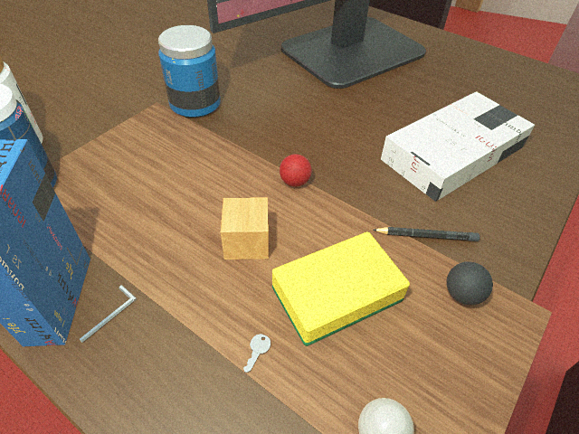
The camera's distance to the jar located at column 189, row 70 comes out to 58.0 cm.
The cube located at column 244, row 228 sits 44.3 cm from the camera.
In this image, the spot at pixel column 400, row 136 is behind the ball located at column 469, row 283 by roughly 14.4 cm.
From the viewpoint of this photo, the spot at pixel column 357, row 256 is 44.2 cm away.
The camera's distance to the sponge located at column 337, row 287 comes out to 41.7 cm.
In this image, the depth of the spot at pixel column 103, row 288 is roughly 44.7 cm.
The range offset of the spot at pixel column 227, row 287 beyond the spot at pixel column 33, row 214 is 9.6 cm.
The camera is separated from the spot at pixel column 461, row 154 by 54.2 cm.
